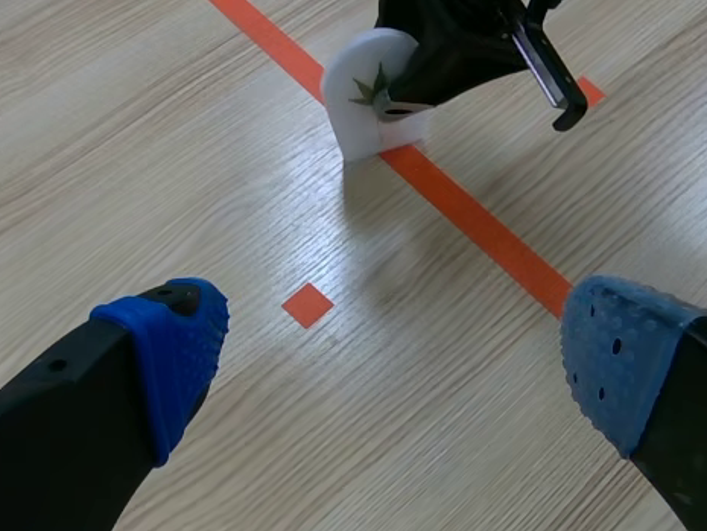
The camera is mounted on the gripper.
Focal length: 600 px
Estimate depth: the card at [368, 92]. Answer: ~30.8 cm.
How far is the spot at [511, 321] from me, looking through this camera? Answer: ~30.9 cm.
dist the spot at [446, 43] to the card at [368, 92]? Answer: ~6.2 cm.
